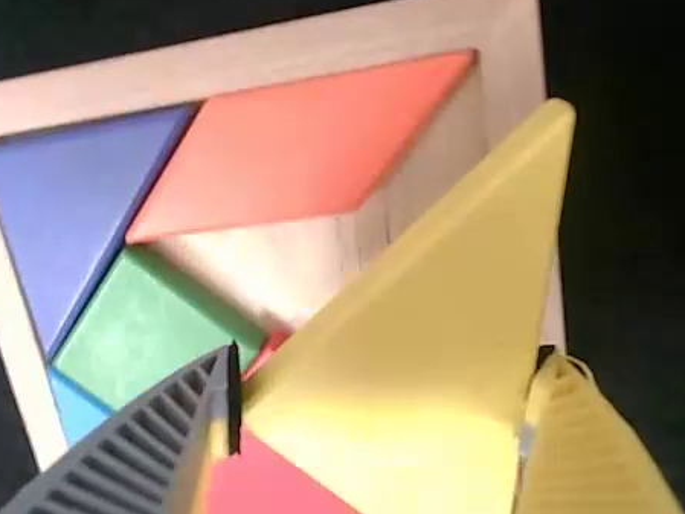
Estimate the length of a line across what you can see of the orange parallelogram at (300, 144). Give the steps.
Actual span ≈ 2.6 cm
Opposite edges: (289, 82), (313, 216)
Span in pixels = √((313 − 289)² + (216 − 82)²) = 136 px
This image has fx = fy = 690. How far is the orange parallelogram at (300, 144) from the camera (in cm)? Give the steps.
Depth = focal length × actual span / span in pixels = 690 × 2.6 / 136 = 13.2 cm
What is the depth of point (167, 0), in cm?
13.6
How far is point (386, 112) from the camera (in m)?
0.129
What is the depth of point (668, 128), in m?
0.126
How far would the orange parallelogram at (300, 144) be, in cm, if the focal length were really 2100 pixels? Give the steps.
Depth = focal length × actual span / span in pixels = 2100 × 2.6 / 136 = 40.1 cm
